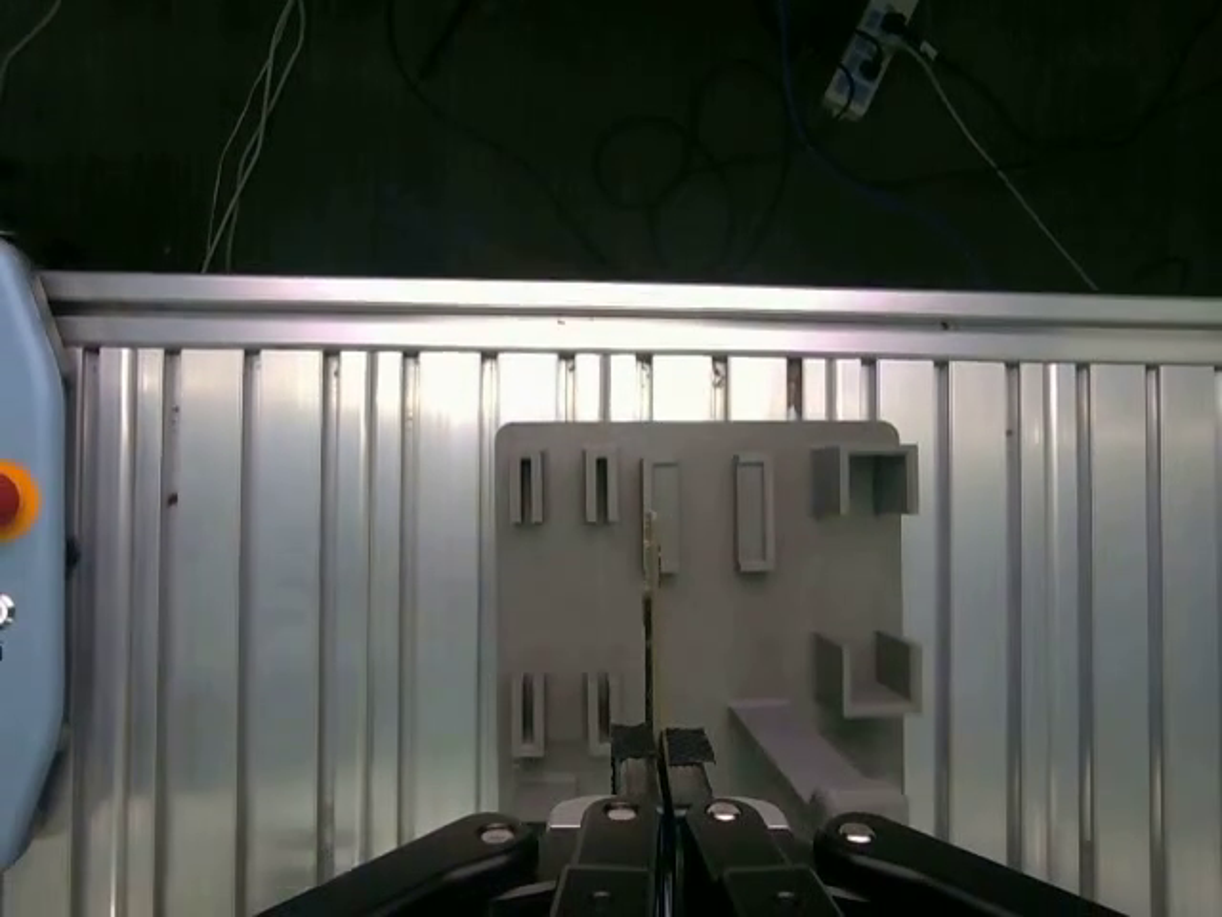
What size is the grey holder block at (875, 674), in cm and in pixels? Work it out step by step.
Physical size ~ 4.9 cm
Endpoints: (816, 676), (921, 673)
Size in the image = sqrt((921 - 816)**2 + (676 - 673)**2) = 105 px
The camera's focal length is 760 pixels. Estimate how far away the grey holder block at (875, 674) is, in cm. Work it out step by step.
Distance = focal length * physical size / size in the image = 760 * 4.9 / 105 = 35.5 cm
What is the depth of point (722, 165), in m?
1.24
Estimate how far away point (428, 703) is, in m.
0.38
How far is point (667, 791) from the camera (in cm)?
13.2
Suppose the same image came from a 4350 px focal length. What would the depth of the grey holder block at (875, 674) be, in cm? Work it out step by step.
Distance = focal length * physical size / size in the image = 4350 * 4.9 / 105 = 203.0 cm
